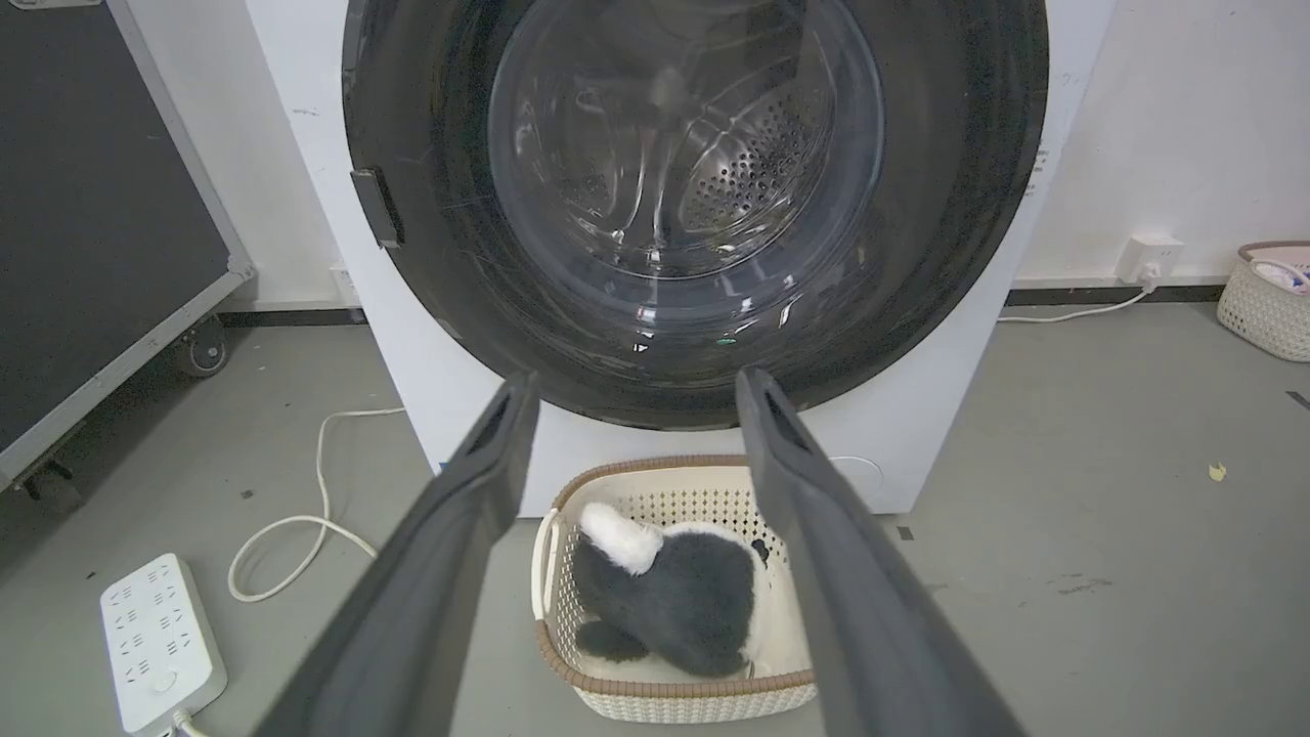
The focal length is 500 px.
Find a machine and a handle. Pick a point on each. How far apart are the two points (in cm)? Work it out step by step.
Machine: pixel (661, 192), depth ≈ 44.3 cm
Handle: pixel (548, 530), depth ≈ 49.6 cm
Difference across the image ≈ 33.8 cm
Depth difference = 49.6 − 44.3 = 5.3 cm
Straight-line distance = √(difference across the image² + depth difference²) = √(33.8² + 5.3²) = 34.2 cm
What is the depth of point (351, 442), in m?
0.844
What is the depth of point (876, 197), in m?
0.395
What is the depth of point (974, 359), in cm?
48.7
